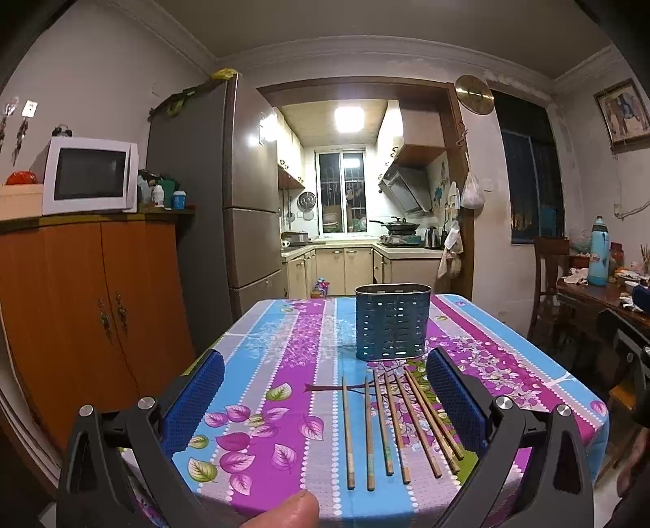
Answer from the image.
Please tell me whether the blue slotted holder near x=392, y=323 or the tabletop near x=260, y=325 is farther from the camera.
The tabletop.
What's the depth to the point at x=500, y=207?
1.44 m.
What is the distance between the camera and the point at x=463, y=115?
1.34 m.
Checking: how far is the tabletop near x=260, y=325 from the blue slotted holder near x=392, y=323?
0.39 m.
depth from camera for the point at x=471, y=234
1.50 m.
